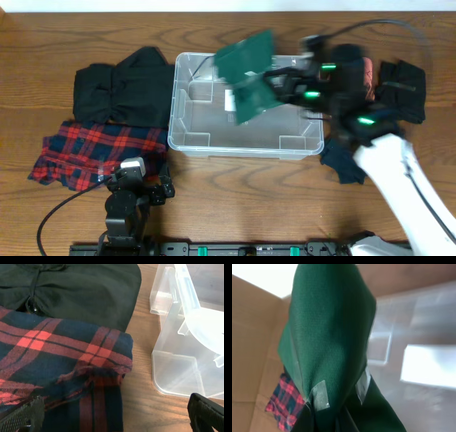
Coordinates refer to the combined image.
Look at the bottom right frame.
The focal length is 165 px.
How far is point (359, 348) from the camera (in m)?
0.101
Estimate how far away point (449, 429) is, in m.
0.262
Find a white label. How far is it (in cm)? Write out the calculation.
Pixel: (444, 367)
Edges: (444, 346), (444, 387)
Span in pixels = 387 - 346 = 41 px
Actual span: about 7.3 cm
Distance from the camera = focal length * actual span / span in pixels = 165 * 7.3 / 41 = 29.4 cm
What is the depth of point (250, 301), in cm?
84.1
